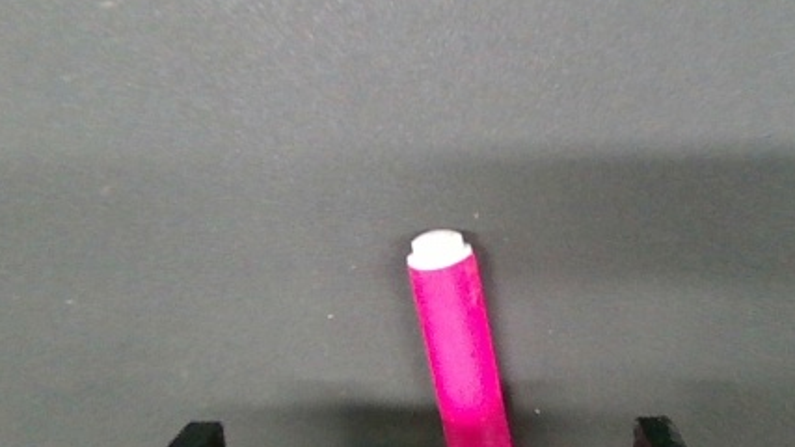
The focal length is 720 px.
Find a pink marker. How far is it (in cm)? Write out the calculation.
Location: (473, 433)
Edges: (445, 441), (509, 428)
Size in the image = √((509 − 445)² + (441 − 428)²) = 65 px
Physical size ≈ 1.5 cm
Depth = focal length × physical size ÷ size in the image = 720 × 1.5 ÷ 65 = 16.6 cm
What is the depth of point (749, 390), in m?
0.18
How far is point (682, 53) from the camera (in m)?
0.16
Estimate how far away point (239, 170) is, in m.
0.17
